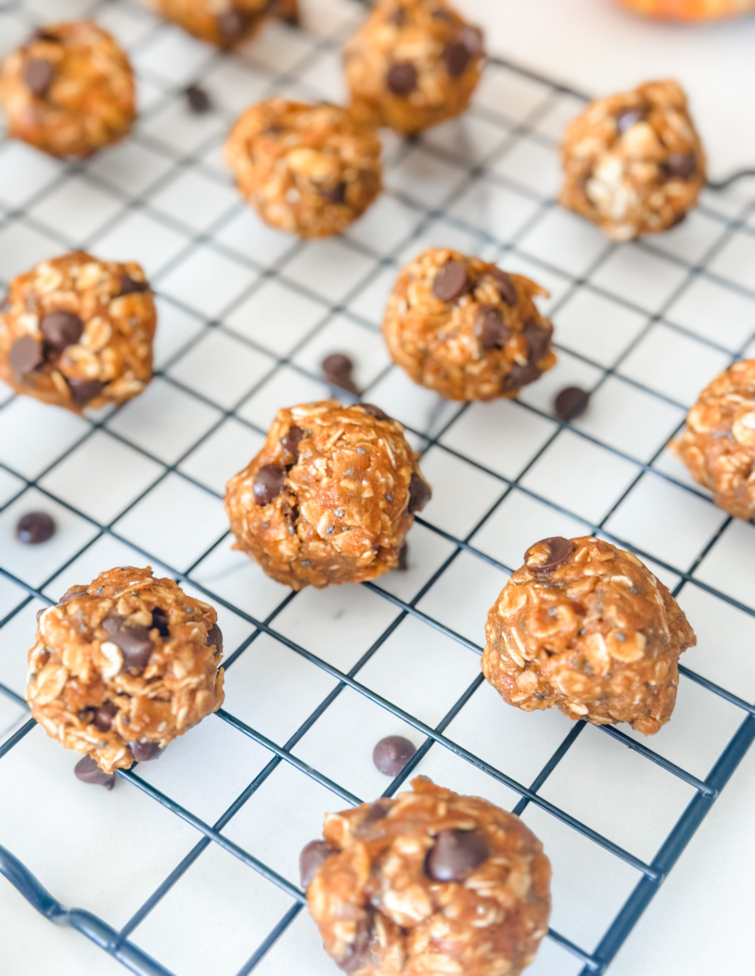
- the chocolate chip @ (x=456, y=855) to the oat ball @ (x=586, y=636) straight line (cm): 4.3
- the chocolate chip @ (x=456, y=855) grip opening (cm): 1.0
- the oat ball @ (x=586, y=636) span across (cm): 3.2
